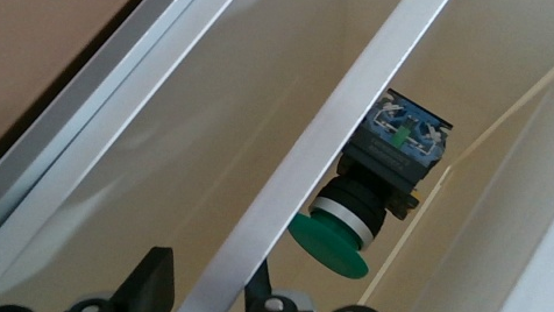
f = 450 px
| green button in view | Yes |
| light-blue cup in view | No |
